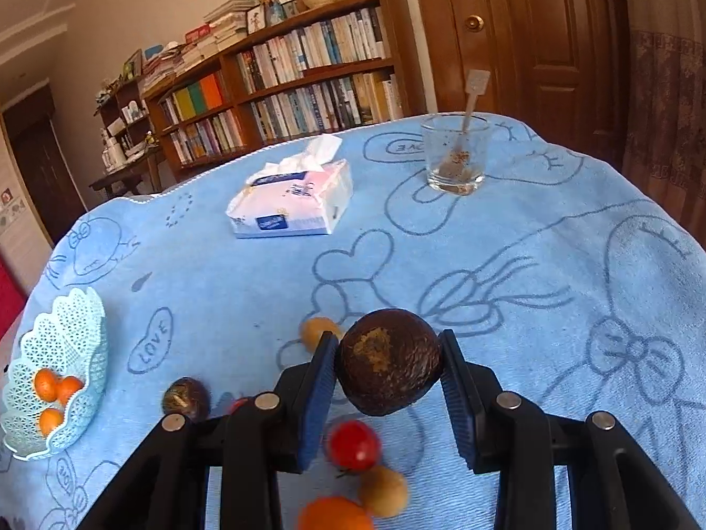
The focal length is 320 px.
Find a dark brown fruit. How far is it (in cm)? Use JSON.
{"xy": [389, 355], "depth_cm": 10.4}
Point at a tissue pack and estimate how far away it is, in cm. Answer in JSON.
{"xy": [304, 202], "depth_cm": 30.6}
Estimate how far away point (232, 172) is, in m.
0.47
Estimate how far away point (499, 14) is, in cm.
92.8
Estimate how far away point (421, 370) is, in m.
0.10
